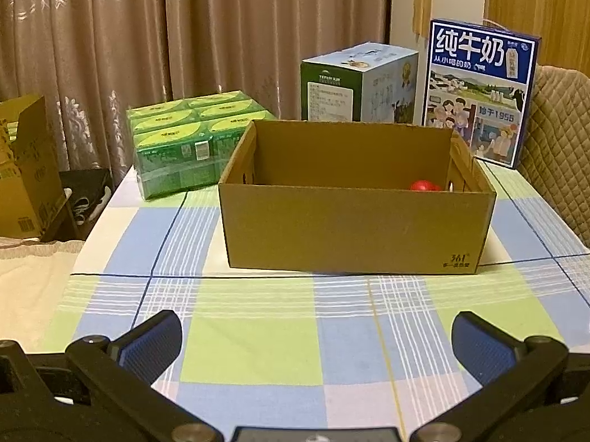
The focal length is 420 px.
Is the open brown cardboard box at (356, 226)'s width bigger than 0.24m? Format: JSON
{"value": true}
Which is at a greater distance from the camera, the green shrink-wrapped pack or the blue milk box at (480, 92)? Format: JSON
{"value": "blue milk box"}
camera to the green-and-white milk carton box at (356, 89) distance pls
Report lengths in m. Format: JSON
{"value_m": 0.681}
